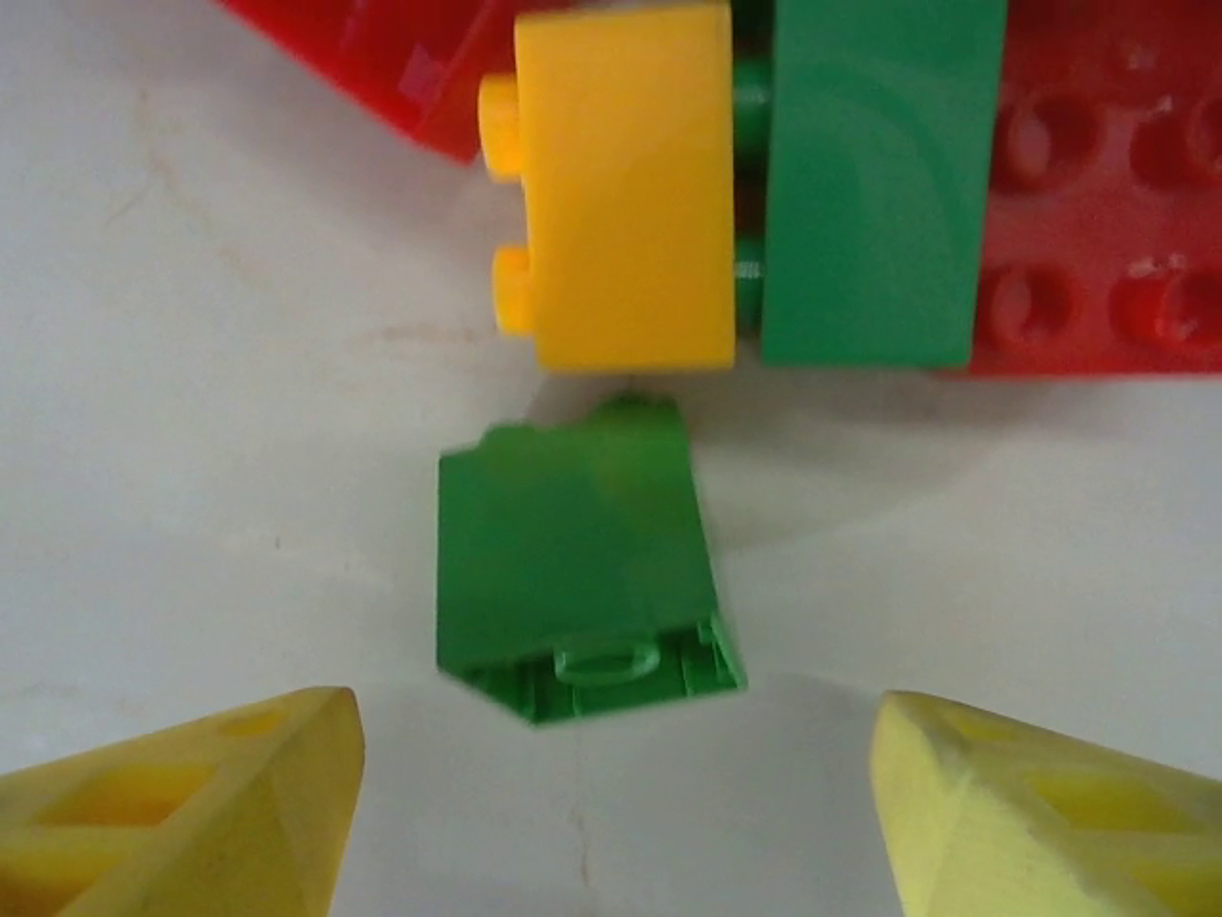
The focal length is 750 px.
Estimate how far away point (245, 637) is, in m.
0.12
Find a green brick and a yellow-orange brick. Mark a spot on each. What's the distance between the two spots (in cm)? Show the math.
Green brick: pixel (573, 574), depth ≈ 8.0 cm
Yellow-orange brick: pixel (621, 182), depth ≈ 6.7 cm
Gap in the image plane ≈ 3.7 cm
Depth gap = 8.0 - 6.7 = 1.3 cm
Total distance = √(gap in the image plane² + depth gap²) = √(3.7² + 1.3²) = 3.9 cm
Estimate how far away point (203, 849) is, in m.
0.06
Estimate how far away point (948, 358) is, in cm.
6.9
